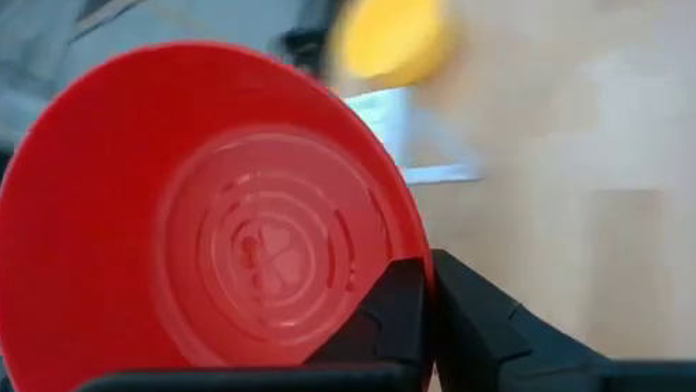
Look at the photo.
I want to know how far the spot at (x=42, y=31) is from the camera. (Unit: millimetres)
3869 millimetres
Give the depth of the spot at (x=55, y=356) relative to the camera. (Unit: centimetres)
13.4 centimetres
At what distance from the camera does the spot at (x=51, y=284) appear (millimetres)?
138 millimetres
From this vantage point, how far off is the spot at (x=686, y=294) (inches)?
10.6 inches
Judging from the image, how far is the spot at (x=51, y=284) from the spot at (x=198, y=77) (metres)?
0.076 metres
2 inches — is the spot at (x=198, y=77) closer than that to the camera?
No
